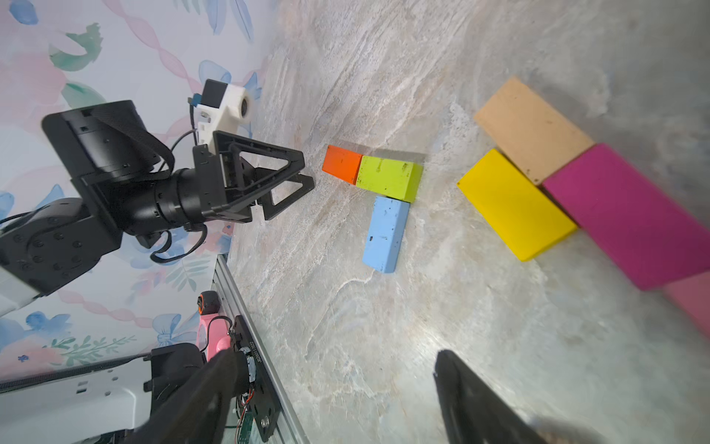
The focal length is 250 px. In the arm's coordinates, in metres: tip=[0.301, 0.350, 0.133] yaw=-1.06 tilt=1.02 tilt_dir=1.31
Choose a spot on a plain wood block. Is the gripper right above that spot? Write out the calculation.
Plain wood block: at (532, 129)
Going straight down, the gripper lands at: (473, 322)
Gap right in the image: about 0.048 m
Gap up in the image: about 0.108 m
Image right, in the arm's axes = (cos(yaw), sin(yaw)) = (cos(-1.06), sin(-1.06)) = (0.489, -0.872)
Image up, in the arm's axes = (-sin(yaw), cos(yaw)) = (0.872, 0.489)
Move = gap right * image right + gap up * image up = 0.048 * (0.489, -0.872) + 0.108 * (0.872, 0.489) = (0.118, 0.011) m
New position = tip + move = (0.301, 0.350) + (0.118, 0.011) = (0.419, 0.361) m
Distance to move = sqrt(0.118^2 + 0.011^2) = 0.119 m
Lined up (within 0.02 m)? 0.119 >= 0.02, so no
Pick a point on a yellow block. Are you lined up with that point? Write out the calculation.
Yellow block: at (514, 203)
Going straight down, the gripper lands at: (473, 322)
Gap right in the image: about 0.036 m
Gap up in the image: about 0.070 m
Image right, in the arm's axes = (cos(yaw), sin(yaw)) = (cos(-1.06), sin(-1.06)) = (0.489, -0.872)
Image up, in the arm's axes = (-sin(yaw), cos(yaw)) = (0.872, 0.489)
Move = gap right * image right + gap up * image up = 0.036 * (0.489, -0.872) + 0.070 * (0.872, 0.489) = (0.079, 0.003) m
New position = tip + move = (0.301, 0.350) + (0.079, 0.003) = (0.380, 0.353) m
Distance to move = sqrt(0.079^2 + 0.003^2) = 0.079 m
Lined up (within 0.02 m)? 0.079 >= 0.02, so no
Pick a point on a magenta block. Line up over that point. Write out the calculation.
Magenta block: at (629, 219)
Going straight down, the gripper lands at: (473, 322)
Gap right in the image: about 0.078 m
Gap up in the image: about 0.055 m
Image right, in the arm's axes = (cos(yaw), sin(yaw)) = (cos(-1.06), sin(-1.06)) = (0.489, -0.872)
Image up, in the arm's axes = (-sin(yaw), cos(yaw)) = (0.872, 0.489)
Move = gap right * image right + gap up * image up = 0.078 * (0.489, -0.872) + 0.055 * (0.872, 0.489) = (0.086, -0.041) m
New position = tip + move = (0.301, 0.350) + (0.086, -0.041) = (0.387, 0.309) m
Distance to move = sqrt(0.086^2 + (-0.041)^2) = 0.095 m
Lined up before the move (within 0.02 m)? 0.095 >= 0.02, so no
